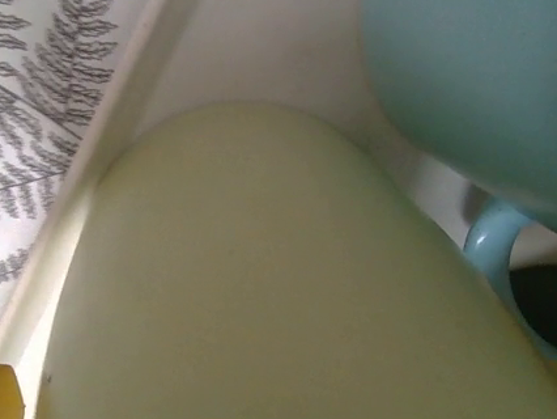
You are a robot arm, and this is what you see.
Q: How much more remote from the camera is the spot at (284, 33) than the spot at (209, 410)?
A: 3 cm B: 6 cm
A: B
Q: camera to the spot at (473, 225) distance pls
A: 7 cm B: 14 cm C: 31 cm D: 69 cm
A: B
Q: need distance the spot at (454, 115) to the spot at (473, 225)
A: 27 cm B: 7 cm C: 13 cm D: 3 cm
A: B
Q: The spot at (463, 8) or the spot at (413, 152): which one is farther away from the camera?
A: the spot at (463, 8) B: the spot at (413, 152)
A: B
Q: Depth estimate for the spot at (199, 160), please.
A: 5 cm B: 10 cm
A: B
